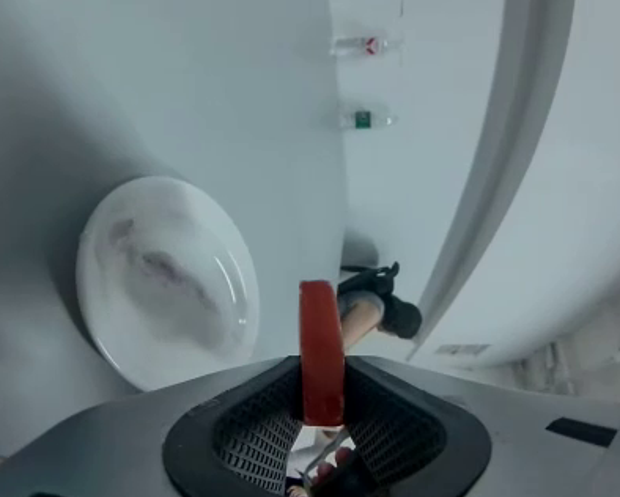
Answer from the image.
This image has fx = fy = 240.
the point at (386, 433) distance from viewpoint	2.7 inches
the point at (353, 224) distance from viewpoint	50.4 inches
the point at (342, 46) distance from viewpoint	24.4 inches
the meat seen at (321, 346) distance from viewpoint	3.7 inches
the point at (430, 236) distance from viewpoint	49.0 inches
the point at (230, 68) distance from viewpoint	6.5 inches
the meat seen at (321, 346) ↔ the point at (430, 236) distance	52.6 inches
